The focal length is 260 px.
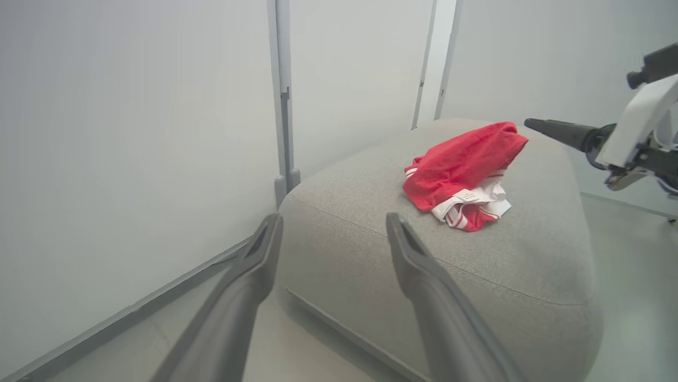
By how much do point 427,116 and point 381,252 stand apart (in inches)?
54.17

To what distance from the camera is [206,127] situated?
59.5 centimetres

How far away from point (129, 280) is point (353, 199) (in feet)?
1.73

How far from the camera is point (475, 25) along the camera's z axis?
1212mm

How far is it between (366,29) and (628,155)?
0.96 metres

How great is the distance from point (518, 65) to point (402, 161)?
102.1 cm

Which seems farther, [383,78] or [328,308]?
[383,78]

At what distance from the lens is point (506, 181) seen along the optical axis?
51.5 cm

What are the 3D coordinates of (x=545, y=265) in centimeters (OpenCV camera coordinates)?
(27.2, 8.3, 33.3)

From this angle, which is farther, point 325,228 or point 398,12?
point 398,12

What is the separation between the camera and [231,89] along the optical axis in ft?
2.02

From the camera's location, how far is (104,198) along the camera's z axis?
0.47m

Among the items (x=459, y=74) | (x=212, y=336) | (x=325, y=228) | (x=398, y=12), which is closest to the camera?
(x=212, y=336)

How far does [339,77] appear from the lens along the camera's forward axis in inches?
36.11

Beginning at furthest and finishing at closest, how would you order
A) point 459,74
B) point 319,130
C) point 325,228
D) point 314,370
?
point 459,74
point 319,130
point 314,370
point 325,228

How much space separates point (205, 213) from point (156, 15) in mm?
427

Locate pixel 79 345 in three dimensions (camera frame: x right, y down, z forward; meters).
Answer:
(-0.598, 0.327, 0.553)

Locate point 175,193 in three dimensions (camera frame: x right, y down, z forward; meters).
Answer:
(-0.375, -0.021, 0.582)

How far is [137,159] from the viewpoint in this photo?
0.50 m

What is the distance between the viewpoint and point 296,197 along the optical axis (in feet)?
1.72

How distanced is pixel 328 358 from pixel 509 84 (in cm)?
138.3

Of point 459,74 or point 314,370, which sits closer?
point 314,370

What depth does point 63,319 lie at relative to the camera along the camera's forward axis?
1.533 ft
